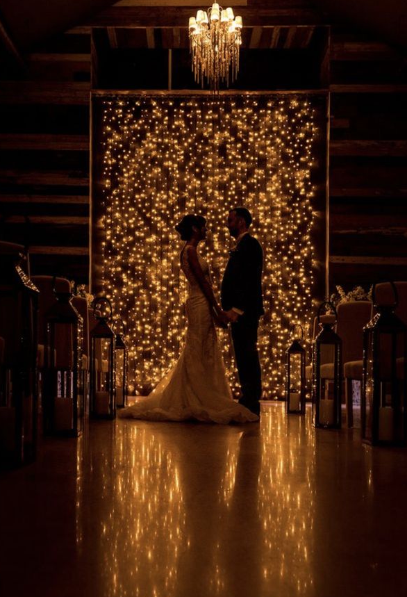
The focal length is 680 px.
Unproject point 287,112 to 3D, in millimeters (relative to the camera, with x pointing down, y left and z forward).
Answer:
(-2269, -1020, 8254)

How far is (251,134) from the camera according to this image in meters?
8.23

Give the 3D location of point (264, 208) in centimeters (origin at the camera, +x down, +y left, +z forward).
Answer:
(-109, -74, 817)

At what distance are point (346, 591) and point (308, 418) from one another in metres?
3.96

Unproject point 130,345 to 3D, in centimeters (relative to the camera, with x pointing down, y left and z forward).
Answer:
(56, 87, 814)

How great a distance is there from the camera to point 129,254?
27.0ft

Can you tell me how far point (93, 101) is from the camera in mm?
8314

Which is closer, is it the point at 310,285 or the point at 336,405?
the point at 336,405

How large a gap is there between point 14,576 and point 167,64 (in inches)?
320

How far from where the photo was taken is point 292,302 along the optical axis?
26.5 feet

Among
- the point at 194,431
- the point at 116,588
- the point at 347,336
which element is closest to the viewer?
the point at 116,588

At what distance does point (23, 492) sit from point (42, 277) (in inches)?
123

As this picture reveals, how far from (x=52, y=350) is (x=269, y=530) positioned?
5.91 ft

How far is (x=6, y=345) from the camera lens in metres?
2.17

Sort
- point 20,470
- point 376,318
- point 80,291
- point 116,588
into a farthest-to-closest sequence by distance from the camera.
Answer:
point 80,291
point 376,318
point 20,470
point 116,588

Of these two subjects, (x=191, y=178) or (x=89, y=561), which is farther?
(x=191, y=178)

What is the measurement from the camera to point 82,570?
3.92 ft

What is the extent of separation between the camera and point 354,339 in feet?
17.0

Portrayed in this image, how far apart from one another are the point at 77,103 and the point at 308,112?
279 centimetres

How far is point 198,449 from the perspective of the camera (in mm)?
2970

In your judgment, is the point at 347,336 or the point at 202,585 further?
the point at 347,336

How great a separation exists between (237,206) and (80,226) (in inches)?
73.7

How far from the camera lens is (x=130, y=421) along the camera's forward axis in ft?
14.3
